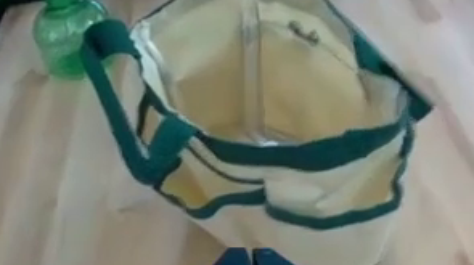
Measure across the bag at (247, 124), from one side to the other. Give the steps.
Real span ≈ 16.2 cm
Edges: (184, 211), (334, 9)
Span in pixels = √((334 - 184)² + (211 - 9)²) = 252 px
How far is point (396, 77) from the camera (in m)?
0.274
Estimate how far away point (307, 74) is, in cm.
38.7
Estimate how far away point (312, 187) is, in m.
0.265
